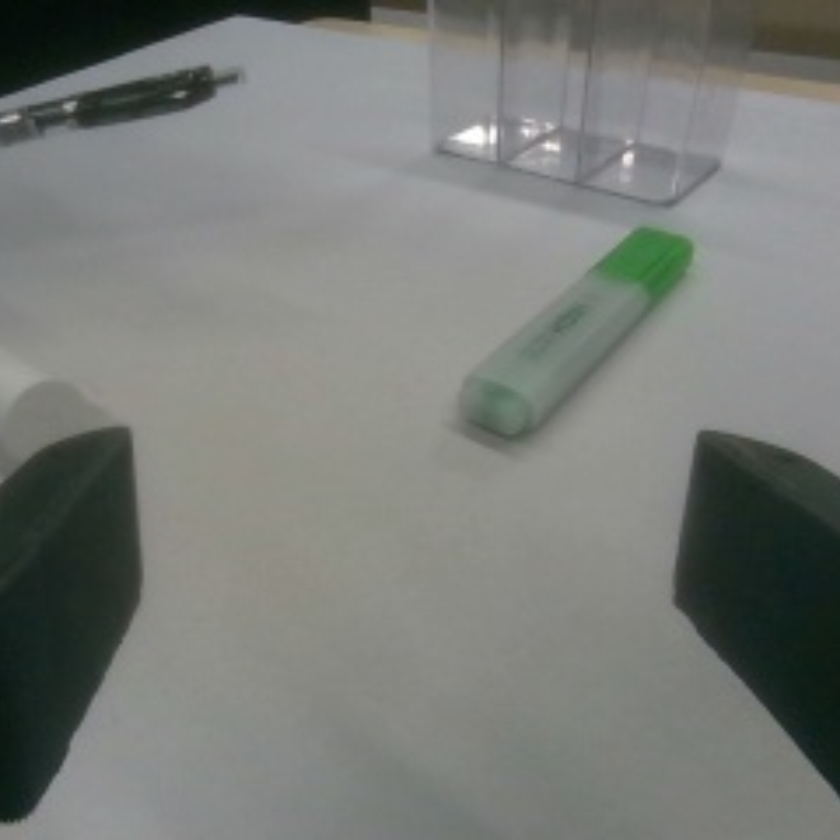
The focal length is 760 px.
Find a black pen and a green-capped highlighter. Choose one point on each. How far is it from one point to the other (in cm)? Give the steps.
Black pen: at (162, 96), depth: about 27.9 cm
Green-capped highlighter: at (516, 386), depth: about 21.7 cm
Offset across the image: about 15.9 cm
Depth offset = 27.9 - 21.7 = 6.2 cm
Straight-line distance = sqrt(offset across the image^2 + depth offset^2) = sqrt(15.9^2 + 6.2^2) = 17.1 cm
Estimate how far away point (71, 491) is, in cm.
7.7
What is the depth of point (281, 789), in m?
0.151
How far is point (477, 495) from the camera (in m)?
0.206
